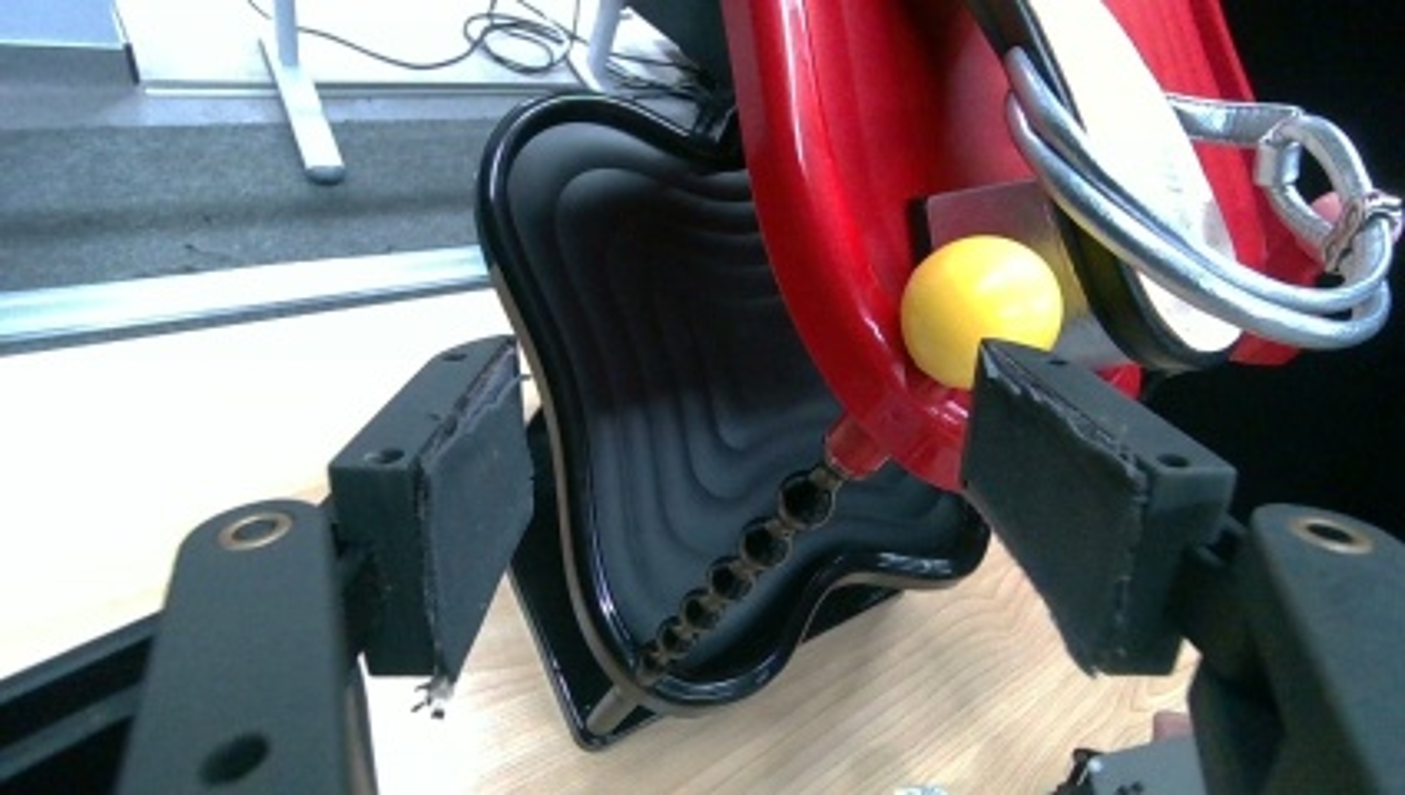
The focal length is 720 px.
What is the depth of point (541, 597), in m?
0.416
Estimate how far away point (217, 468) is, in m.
0.400
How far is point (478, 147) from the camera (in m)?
1.627
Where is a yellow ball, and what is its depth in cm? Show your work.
Location: (982, 293)
Edge pixels: (907, 339), (1047, 272)
Size in the image = √((1047 − 907)² + (339 − 272)²) = 155 px
Real size ≈ 2.9 cm
Distance from the camera = focal length × real size / size in the image = 720 × 2.9 / 155 = 13.5 cm
